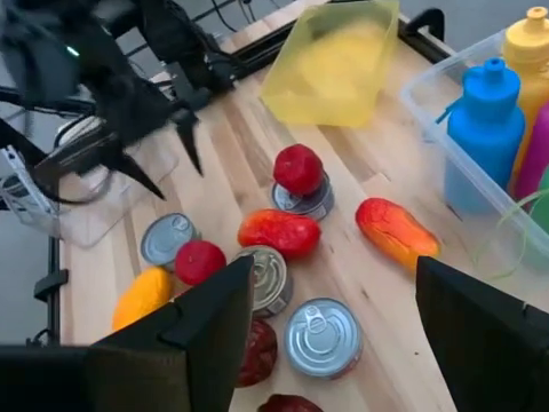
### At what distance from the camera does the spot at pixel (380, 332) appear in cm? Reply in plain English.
41.7 centimeters.

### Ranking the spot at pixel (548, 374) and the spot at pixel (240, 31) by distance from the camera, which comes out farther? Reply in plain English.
The spot at pixel (240, 31), I'd say.

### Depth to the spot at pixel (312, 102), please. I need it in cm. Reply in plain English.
58.4 centimeters, roughly.

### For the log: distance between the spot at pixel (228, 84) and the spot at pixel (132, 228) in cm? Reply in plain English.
About 34.1 centimeters apart.

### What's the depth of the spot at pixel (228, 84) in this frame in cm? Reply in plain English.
Depth: 76.2 centimeters.

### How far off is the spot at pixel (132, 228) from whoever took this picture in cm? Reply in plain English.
It's 64.4 centimeters away.

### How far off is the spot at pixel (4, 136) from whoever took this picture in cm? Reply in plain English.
69.7 centimeters from the camera.

